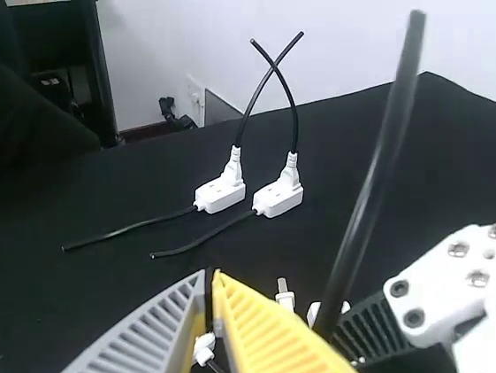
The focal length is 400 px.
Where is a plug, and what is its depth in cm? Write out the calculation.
Position in the image: (278, 197)
Edges: (274, 182), (300, 202)
Span in pixels = √((300 - 274)² + (202 - 182)²) = 33 px
Actual span ≈ 3.4 cm
Distance from the camera = focal length × actual span / span in pixels = 400 × 3.4 / 33 = 41.2 cm
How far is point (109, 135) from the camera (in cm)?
135.6
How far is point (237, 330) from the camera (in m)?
0.096
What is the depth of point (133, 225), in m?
0.386
